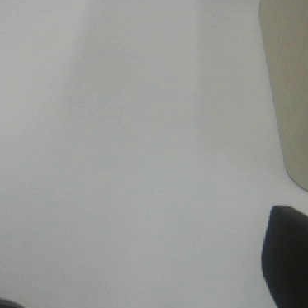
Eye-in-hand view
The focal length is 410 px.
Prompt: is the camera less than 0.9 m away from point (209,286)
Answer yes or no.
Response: yes

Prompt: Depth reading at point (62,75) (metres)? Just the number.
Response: 0.499

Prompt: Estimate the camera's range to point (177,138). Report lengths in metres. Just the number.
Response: 0.450

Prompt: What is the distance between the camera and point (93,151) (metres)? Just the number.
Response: 0.433

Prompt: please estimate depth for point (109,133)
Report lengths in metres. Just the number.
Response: 0.449

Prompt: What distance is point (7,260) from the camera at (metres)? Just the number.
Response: 0.359

